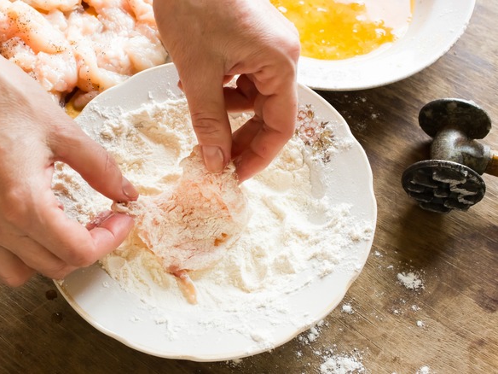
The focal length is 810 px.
Tell me the width of the floured chicken piece at (191,220) in the real world. Report lengths in m. 0.084 m
What's the minimum gripper opening that fits around the white ceramic plate at (205,325) in m? 0.211 m
width of the flour pile on plate at (268,232) in m? 0.226 m
